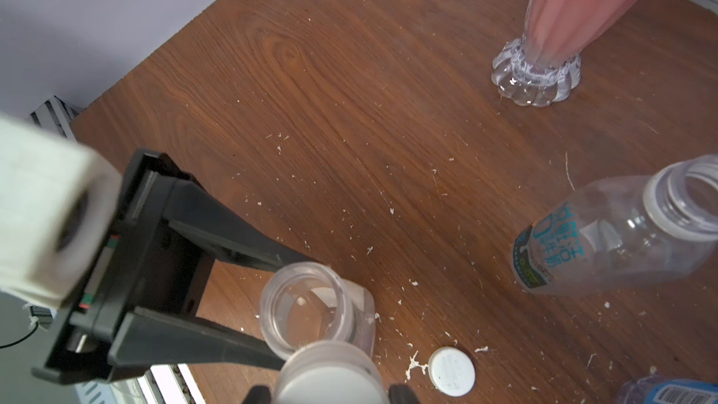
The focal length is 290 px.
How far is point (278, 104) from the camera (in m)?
0.412
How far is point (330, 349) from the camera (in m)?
0.103
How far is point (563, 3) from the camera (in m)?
0.240
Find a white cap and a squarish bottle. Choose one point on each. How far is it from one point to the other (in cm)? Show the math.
White cap: pixel (449, 364), depth ≈ 27.9 cm
Squarish bottle: pixel (633, 231), depth ≈ 17.0 cm
Gap in the image plane ≈ 13.1 cm
Depth gap = 27.9 − 17.0 = 10.9 cm
Total distance = √(gap in the image plane² + depth gap²) = √(13.1² + 10.9²) = 17.0 cm
